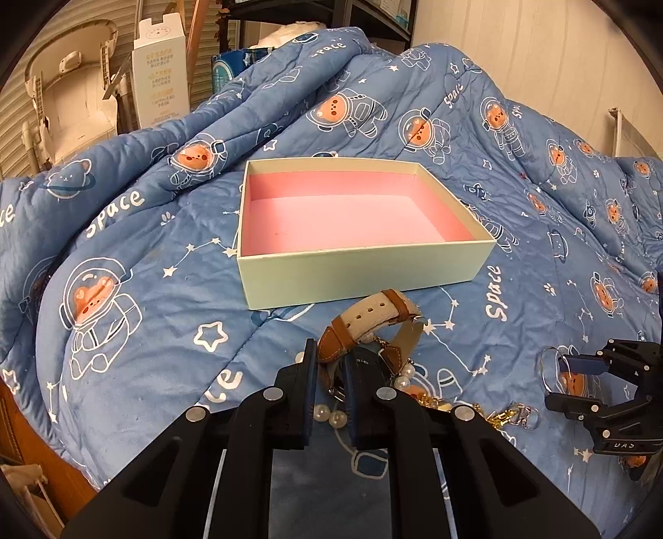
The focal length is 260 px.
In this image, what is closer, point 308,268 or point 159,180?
point 308,268

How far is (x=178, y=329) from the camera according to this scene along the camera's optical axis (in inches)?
5.59

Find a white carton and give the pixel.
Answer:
(160,79)

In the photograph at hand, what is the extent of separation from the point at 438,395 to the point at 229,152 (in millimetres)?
324

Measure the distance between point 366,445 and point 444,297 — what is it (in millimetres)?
156

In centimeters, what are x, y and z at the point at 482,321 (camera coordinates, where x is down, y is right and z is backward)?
(3.4, 12.4, -18.0)

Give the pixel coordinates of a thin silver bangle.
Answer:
(545, 365)

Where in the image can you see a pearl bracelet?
(327, 414)

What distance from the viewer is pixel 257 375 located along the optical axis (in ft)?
0.45

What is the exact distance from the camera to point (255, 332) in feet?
0.51

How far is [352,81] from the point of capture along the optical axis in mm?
299

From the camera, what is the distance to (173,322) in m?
0.14

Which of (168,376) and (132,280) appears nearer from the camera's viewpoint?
(168,376)

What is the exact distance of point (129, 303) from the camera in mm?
142

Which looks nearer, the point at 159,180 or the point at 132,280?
the point at 132,280

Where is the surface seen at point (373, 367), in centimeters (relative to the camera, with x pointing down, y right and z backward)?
(3.4, 1.7, -9.4)

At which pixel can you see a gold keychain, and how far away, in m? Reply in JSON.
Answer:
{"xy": [497, 416], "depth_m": 0.124}

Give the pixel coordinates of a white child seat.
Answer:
(70, 96)

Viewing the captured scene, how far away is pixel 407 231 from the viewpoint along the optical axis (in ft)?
0.82

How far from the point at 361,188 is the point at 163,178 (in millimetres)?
225

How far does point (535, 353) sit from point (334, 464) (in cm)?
18.7

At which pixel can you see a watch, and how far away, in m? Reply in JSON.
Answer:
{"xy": [372, 315], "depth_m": 0.107}

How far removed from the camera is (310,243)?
0.724 feet
